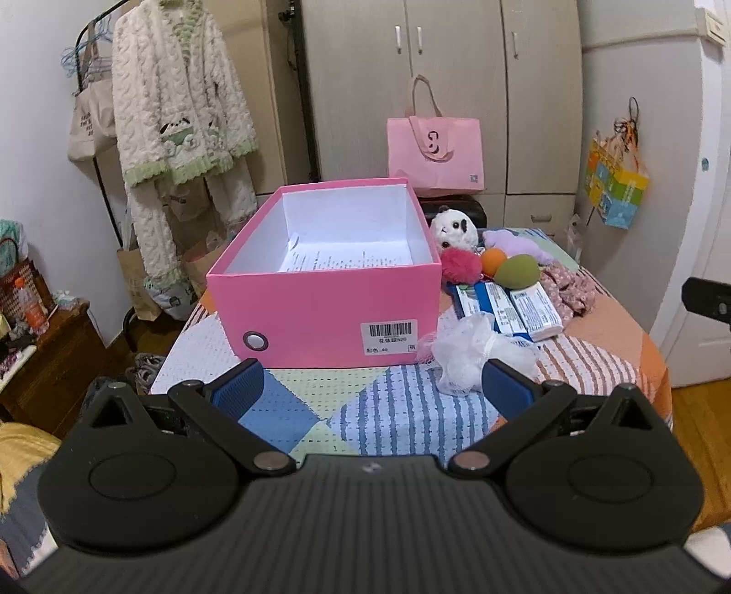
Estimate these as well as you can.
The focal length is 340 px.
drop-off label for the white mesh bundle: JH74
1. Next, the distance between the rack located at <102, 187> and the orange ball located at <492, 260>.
Around 151.9 cm.
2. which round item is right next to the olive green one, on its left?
the orange one
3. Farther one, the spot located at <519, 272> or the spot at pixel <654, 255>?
The spot at pixel <654, 255>.
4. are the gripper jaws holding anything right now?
no, nothing held
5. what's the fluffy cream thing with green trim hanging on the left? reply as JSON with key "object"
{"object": "cardigan"}
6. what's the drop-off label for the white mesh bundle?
JH74
